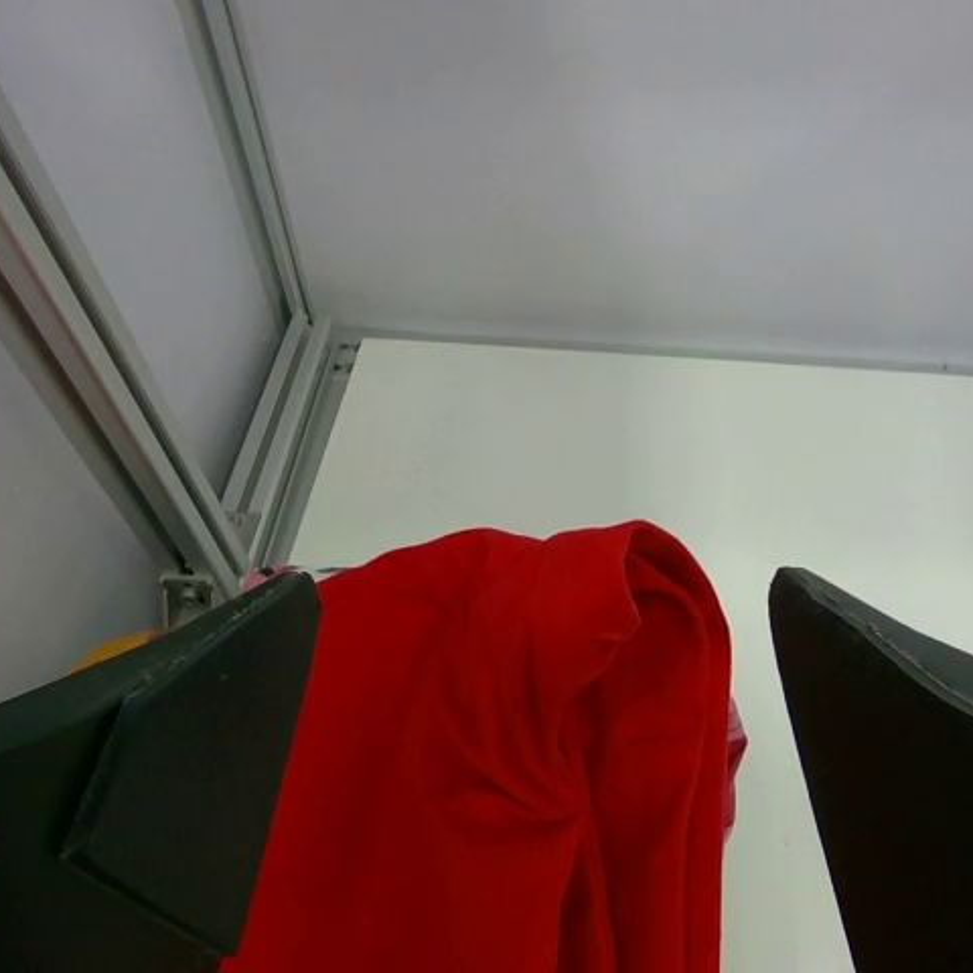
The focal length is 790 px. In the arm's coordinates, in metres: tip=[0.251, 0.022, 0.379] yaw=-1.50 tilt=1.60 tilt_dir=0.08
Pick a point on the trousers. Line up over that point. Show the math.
Trousers: pixel (526, 771)
Going straight down, the gripper lands at: (539, 805)
Gap right in the image ≈ -0.003 m
Gap up in the image ≈ 0.007 m
Image right, in the arm's axes = (cos(yaw), sin(yaw)) = (cos(-1.50), sin(-1.50)) = (0.071, -0.997)
Image up, in the arm's axes = (-sin(yaw), cos(yaw)) = (0.997, 0.071)
Move = gap right × image right + gap up × image up = -0.003 × (0.071, -0.997) + 0.007 × (0.997, 0.071) = (0.007, 0.003) m
Target = tip + move = (0.251, 0.022) + (0.007, 0.003) = (0.258, 0.025) m
Length of the move = √(0.007² + 0.003²) = 0.008 m
Lined up before the move (within 0.02 m)? 0.008 < 0.02, so yes
